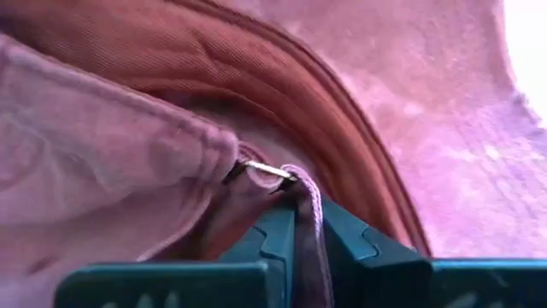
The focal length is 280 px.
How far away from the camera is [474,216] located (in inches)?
4.25

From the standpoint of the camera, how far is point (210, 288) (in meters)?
0.035

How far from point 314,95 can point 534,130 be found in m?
0.097

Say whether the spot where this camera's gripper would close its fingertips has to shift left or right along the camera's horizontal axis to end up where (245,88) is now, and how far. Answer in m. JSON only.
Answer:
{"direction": "left", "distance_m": 0.024}

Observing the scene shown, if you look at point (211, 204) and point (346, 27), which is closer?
point (211, 204)

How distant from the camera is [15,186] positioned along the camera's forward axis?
9.5 cm

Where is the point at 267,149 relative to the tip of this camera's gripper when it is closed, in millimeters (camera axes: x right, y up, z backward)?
(-15, 21, 2)

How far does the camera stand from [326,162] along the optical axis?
108mm

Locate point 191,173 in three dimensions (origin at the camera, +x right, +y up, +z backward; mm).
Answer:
(-31, -6, -98)

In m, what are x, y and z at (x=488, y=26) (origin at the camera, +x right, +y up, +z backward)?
(0.097, 0.061, -0.128)

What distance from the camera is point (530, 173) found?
112mm

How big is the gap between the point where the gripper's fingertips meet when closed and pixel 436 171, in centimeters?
5.5

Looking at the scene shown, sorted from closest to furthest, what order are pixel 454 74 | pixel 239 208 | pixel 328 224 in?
1. pixel 328 224
2. pixel 239 208
3. pixel 454 74

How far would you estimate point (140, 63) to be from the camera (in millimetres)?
101

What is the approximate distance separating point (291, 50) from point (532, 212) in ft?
0.377

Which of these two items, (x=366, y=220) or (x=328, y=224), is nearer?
(x=328, y=224)

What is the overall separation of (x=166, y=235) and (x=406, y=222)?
0.291 ft

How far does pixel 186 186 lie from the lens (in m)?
0.101

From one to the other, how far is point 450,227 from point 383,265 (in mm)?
72

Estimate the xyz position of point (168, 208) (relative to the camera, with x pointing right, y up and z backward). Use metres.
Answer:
(-0.041, -0.019, -0.101)

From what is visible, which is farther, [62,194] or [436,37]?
[436,37]

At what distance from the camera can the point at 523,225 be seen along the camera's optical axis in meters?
0.107

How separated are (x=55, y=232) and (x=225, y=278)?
99 mm

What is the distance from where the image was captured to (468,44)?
127 mm

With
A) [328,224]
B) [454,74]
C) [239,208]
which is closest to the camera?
[328,224]

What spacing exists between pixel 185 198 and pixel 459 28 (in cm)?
14.3
